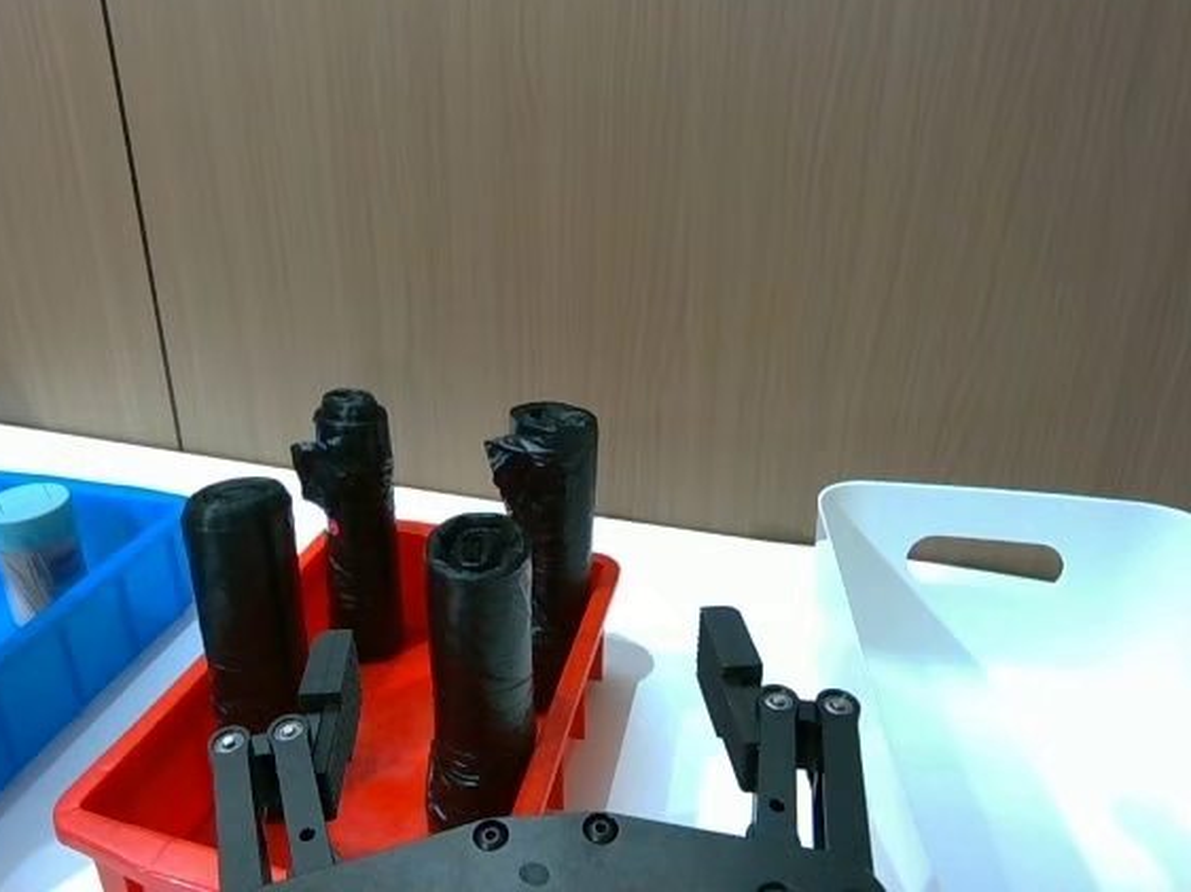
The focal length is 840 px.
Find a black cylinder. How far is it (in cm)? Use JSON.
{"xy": [477, 551], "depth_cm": 31.8}
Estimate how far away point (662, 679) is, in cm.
48.3
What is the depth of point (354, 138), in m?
0.61
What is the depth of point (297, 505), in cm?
68.0
